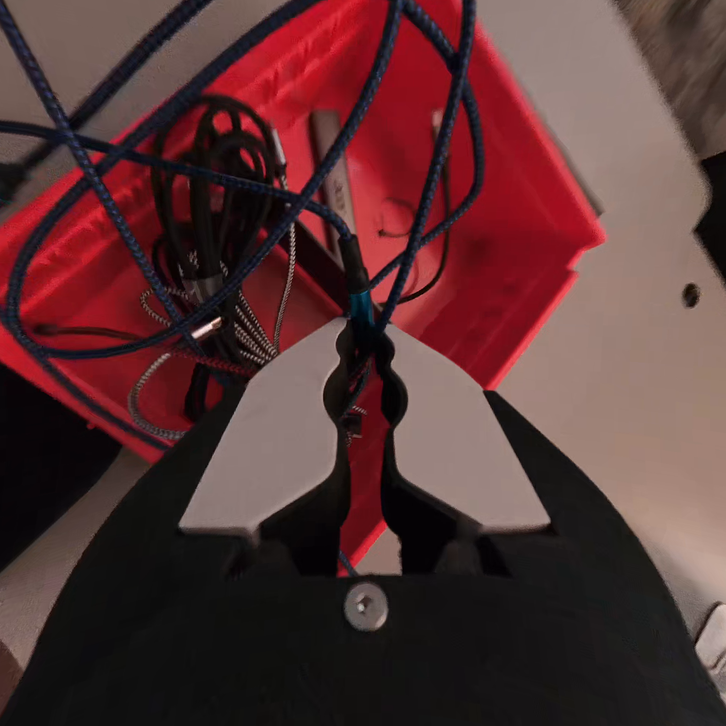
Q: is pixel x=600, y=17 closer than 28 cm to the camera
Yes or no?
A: no
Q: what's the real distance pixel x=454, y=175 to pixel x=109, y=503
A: 335 mm
